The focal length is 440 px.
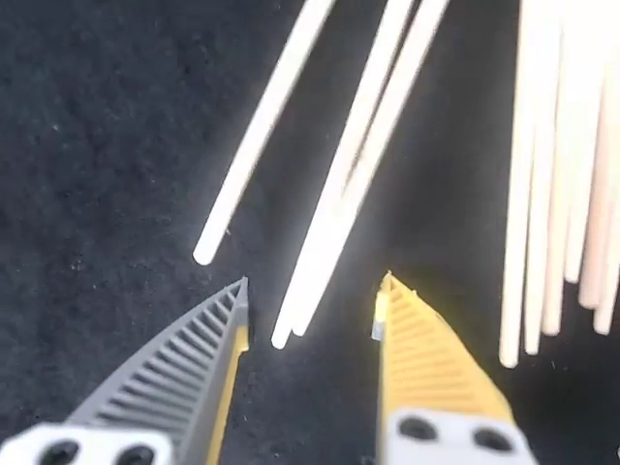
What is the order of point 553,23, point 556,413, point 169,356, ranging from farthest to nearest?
point 556,413 > point 553,23 > point 169,356

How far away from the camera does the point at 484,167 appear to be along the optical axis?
0.453 ft

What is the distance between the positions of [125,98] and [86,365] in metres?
0.093

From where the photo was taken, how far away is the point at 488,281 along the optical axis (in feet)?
0.483

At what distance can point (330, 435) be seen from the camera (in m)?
0.164

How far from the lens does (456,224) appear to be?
0.467 ft

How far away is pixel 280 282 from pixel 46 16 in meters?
0.106

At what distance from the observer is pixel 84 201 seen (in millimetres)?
141

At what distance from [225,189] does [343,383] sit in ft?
0.265

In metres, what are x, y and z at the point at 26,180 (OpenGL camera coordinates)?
(-0.086, 0.015, -0.139)

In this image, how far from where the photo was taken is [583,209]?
13.9 cm

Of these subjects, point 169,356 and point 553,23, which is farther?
point 553,23

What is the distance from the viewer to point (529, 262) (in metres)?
0.145

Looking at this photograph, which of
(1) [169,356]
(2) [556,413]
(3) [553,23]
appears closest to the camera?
(1) [169,356]

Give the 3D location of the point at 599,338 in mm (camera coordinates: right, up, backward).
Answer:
(104, -39, -153)

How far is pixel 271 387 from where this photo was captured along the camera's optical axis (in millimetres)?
159

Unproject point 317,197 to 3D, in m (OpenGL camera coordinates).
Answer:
(0.006, 0.010, -0.141)

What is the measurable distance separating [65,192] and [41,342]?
2.15 inches

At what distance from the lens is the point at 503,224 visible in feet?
0.466

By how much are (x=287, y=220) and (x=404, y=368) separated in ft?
0.211

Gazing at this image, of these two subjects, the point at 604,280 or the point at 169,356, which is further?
the point at 604,280

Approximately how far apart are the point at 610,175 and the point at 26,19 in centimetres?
18.2
